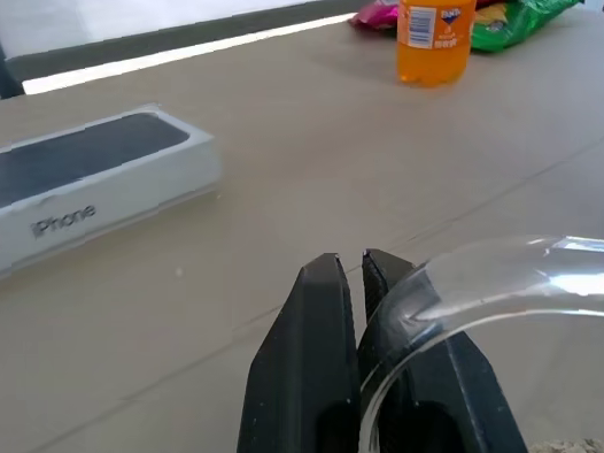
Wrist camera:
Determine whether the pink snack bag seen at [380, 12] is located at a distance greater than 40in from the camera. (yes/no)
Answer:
No.
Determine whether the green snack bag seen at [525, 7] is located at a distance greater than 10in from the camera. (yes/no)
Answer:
Yes.
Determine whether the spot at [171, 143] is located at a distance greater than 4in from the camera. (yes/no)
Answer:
Yes.
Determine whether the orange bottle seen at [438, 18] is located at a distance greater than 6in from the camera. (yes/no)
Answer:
Yes.
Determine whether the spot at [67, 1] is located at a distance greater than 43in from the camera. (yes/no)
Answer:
No.
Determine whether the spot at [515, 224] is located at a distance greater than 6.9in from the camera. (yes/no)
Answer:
Yes.
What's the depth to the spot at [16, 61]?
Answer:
Somewhere near 22.4in.
